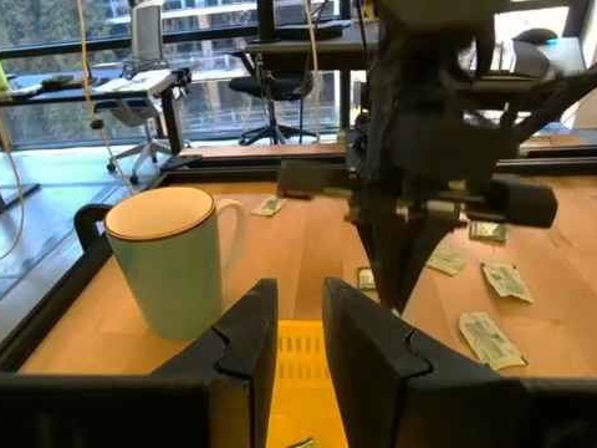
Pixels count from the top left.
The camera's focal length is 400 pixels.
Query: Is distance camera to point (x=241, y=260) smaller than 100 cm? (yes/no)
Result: Yes.
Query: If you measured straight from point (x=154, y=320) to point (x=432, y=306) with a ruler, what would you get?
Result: About 260 mm.
